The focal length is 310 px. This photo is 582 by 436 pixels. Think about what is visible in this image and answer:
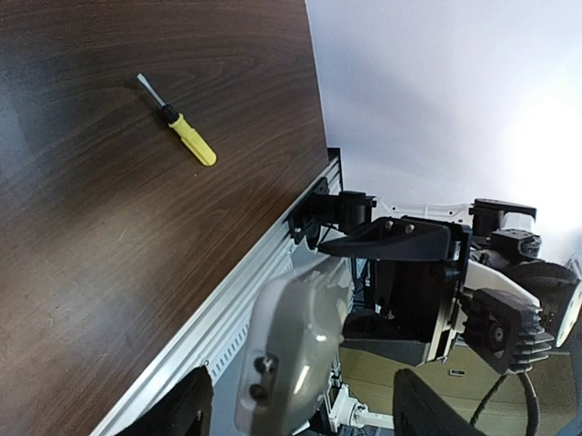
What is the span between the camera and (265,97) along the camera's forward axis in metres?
0.48

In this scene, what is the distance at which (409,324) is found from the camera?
20.4 cm

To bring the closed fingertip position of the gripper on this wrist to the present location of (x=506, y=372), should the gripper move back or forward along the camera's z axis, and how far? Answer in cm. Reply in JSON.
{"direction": "forward", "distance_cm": 2.1}

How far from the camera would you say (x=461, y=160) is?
0.67m

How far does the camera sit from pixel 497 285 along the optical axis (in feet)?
0.52

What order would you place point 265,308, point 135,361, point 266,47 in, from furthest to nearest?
1. point 266,47
2. point 135,361
3. point 265,308

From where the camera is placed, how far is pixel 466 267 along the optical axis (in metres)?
0.19

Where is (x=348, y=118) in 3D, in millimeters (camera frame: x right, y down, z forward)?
(126, -274, 736)

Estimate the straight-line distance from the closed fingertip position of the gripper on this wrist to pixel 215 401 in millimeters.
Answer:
412

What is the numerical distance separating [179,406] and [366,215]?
0.54 m

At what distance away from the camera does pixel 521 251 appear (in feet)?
0.80

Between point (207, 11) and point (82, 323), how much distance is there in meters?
0.40

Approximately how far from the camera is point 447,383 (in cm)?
232.1

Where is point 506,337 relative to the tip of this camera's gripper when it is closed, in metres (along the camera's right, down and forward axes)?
(0.101, 0.001, 0.027)

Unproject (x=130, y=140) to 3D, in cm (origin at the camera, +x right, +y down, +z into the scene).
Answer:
(-16.8, -8.6, 26.6)

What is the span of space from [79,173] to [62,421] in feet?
0.79

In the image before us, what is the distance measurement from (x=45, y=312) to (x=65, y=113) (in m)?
0.17

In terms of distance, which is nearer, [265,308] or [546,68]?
[265,308]

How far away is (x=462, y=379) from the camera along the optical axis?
231.1 cm

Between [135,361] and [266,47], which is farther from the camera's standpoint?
[266,47]

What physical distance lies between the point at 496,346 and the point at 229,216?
0.37 metres

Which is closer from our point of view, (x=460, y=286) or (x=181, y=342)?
(x=460, y=286)

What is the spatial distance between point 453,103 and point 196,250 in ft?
2.06

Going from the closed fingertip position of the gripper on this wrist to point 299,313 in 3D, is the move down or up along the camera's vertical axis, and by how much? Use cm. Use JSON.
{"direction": "up", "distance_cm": 3.4}

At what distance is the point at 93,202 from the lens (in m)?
0.24

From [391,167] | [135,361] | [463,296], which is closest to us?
[463,296]

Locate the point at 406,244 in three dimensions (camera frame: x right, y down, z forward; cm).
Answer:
(6.3, 1.0, 17.1)
